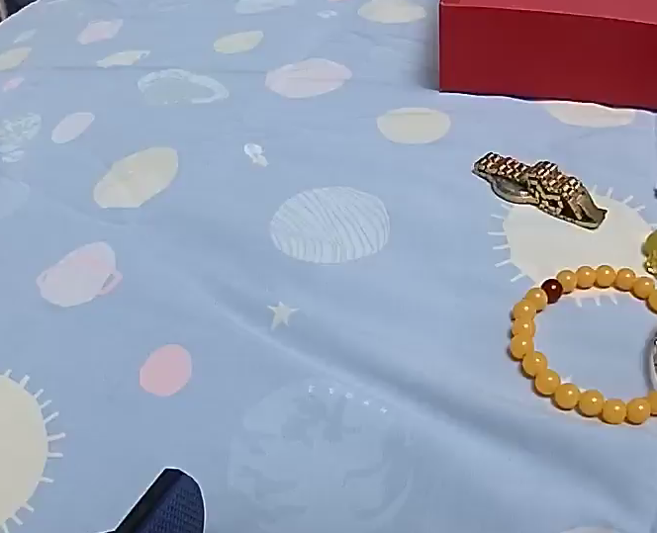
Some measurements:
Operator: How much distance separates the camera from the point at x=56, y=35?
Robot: 0.466 meters
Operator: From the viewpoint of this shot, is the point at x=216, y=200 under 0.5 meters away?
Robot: yes
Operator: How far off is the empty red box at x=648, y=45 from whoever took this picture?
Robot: 0.251 meters
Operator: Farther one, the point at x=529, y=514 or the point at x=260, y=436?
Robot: the point at x=260, y=436
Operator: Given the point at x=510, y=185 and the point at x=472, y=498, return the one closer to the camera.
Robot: the point at x=472, y=498
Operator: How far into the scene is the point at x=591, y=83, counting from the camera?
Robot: 0.275 meters
